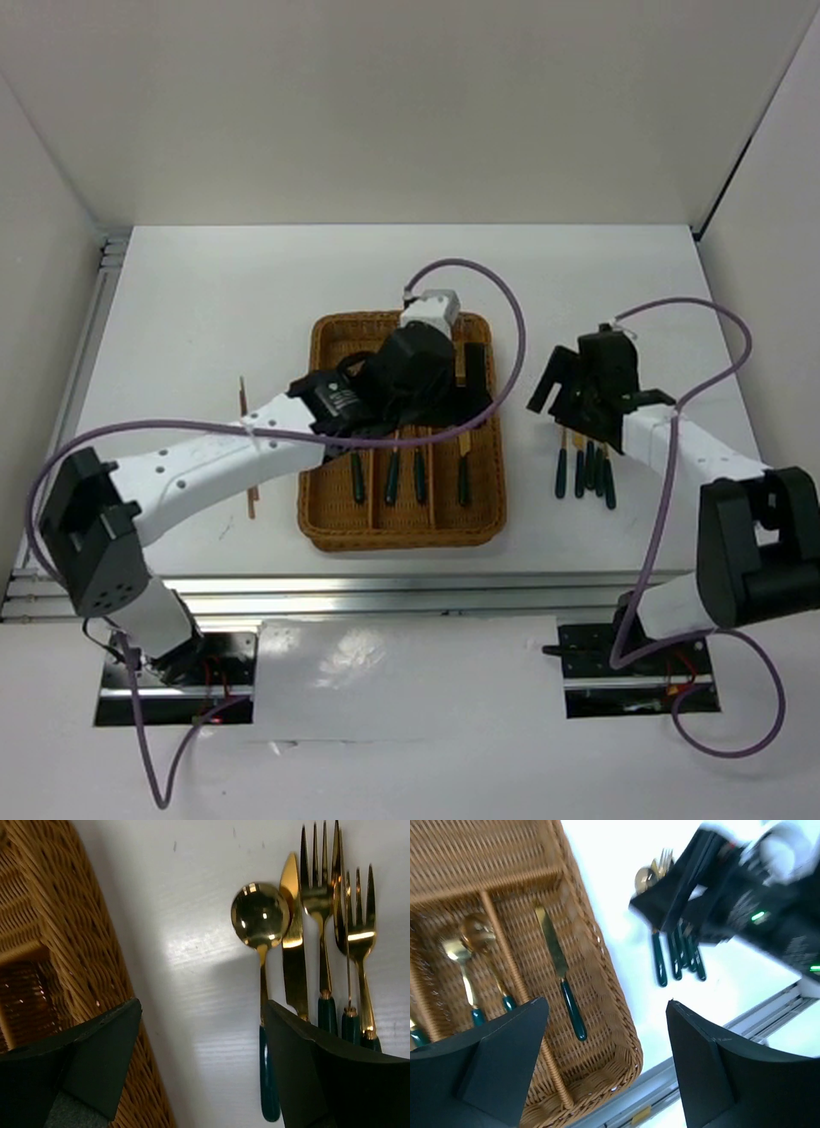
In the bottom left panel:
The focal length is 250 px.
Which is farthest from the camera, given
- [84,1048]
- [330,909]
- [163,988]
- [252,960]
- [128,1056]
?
[163,988]

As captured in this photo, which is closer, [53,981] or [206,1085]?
[206,1085]

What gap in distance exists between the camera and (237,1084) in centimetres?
21.6

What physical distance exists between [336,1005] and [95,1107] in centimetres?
15.7

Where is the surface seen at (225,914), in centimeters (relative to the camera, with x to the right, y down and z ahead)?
(1.1, -4.3, 18.8)

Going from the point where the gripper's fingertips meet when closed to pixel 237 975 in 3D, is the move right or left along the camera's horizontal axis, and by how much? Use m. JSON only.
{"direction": "right", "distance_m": 0.027}

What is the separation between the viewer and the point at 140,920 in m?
0.21

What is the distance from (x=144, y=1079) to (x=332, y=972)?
0.18 meters

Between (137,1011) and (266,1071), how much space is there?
0.380ft

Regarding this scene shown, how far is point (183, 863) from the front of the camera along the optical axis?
0.19 metres

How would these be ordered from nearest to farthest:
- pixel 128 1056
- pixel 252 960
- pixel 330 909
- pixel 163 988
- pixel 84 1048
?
pixel 84 1048 < pixel 128 1056 < pixel 330 909 < pixel 252 960 < pixel 163 988

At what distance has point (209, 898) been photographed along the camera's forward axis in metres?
0.19

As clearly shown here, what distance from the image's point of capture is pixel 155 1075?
235mm

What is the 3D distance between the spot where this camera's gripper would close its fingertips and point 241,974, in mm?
57

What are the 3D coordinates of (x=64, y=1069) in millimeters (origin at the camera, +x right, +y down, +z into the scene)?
(-43, 29, 73)

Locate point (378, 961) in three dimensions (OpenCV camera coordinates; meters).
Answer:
(0.109, -0.007, 0.161)

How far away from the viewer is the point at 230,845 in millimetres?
177

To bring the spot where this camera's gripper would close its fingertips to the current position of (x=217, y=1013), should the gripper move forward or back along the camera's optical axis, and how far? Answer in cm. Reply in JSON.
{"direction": "forward", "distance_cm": 5.9}

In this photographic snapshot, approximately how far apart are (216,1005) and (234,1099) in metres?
0.09

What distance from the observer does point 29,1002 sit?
0.24 meters

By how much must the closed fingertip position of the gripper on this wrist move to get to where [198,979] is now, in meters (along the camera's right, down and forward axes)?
(-0.004, -0.013, 0.058)

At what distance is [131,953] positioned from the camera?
22.4 centimetres

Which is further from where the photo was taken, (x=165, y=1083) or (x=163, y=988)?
(x=165, y=1083)

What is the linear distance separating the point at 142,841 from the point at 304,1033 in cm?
18.8

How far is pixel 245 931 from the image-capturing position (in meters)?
0.17

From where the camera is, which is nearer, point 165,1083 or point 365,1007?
point 365,1007

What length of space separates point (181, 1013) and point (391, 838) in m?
0.19
